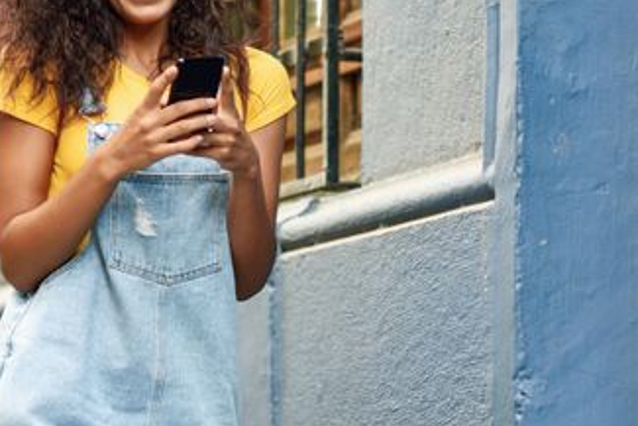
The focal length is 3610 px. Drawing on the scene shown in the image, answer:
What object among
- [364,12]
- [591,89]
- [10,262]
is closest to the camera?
[10,262]

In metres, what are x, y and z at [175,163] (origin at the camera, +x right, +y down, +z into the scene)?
(-0.21, -0.07, 5.38)

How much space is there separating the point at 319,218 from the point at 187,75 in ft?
8.68

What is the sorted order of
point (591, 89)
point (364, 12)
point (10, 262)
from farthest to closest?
1. point (364, 12)
2. point (591, 89)
3. point (10, 262)

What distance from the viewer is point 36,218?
17.2 ft

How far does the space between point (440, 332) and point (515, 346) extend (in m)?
0.53

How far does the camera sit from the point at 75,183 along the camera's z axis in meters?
5.19

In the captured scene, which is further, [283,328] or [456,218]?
[283,328]

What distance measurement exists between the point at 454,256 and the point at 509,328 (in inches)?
17.1

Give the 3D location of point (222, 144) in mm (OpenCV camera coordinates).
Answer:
(-139, -99, 5218)

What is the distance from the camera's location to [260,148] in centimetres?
566

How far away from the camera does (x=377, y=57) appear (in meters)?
7.46

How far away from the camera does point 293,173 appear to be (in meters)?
8.56

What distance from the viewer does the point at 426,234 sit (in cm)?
693

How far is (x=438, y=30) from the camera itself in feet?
23.1

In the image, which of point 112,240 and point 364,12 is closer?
point 112,240

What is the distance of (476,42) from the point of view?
6.80m

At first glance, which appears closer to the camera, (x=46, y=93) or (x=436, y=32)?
(x=46, y=93)

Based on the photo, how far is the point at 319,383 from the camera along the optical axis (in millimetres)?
7684

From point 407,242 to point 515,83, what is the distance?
2.61 feet

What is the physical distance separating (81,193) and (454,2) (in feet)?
6.31

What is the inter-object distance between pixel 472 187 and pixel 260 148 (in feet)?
3.45

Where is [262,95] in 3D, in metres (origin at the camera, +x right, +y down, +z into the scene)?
(-0.09, -0.18, 5.67)
